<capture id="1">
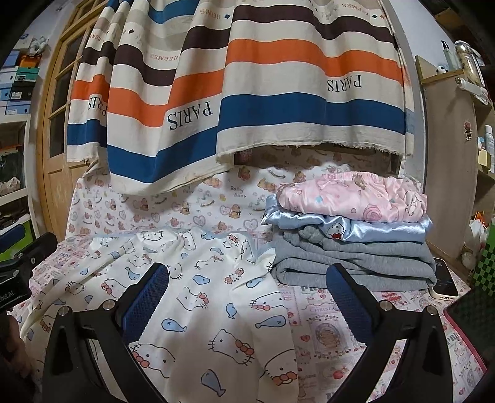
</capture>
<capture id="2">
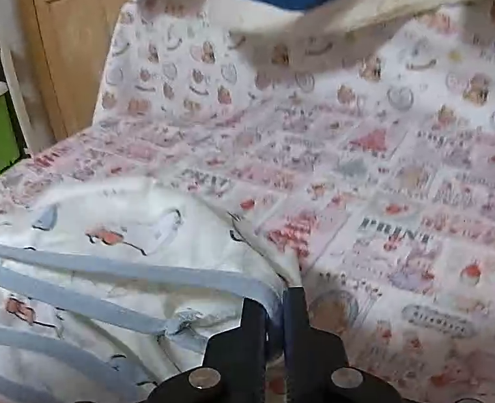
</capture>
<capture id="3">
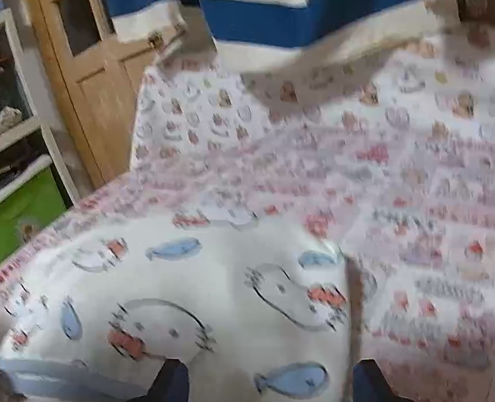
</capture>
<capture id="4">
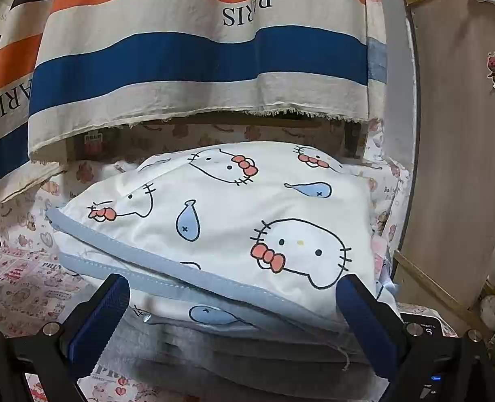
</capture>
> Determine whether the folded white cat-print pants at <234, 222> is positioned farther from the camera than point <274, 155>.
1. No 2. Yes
1. No
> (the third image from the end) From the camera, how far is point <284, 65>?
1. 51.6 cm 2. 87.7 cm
1. 51.6 cm
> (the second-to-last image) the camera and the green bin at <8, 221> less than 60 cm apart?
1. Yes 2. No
2. No
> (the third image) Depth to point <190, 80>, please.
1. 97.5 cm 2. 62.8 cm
2. 62.8 cm
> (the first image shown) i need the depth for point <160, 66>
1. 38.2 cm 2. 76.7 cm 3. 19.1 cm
1. 38.2 cm
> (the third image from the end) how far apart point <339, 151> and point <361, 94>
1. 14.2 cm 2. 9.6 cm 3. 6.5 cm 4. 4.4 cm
1. 14.2 cm
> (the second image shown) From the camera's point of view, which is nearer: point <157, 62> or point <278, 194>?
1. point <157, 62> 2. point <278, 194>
2. point <278, 194>
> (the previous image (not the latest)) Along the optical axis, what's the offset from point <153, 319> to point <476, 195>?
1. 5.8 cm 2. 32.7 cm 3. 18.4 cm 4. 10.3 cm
4. 10.3 cm
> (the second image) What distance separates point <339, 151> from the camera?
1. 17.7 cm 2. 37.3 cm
2. 37.3 cm
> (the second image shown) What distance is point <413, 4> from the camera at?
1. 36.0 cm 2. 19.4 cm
1. 36.0 cm
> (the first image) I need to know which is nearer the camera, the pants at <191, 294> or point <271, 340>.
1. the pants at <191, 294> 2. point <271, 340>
2. point <271, 340>
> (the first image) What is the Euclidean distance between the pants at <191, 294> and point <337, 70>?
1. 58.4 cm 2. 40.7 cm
1. 58.4 cm
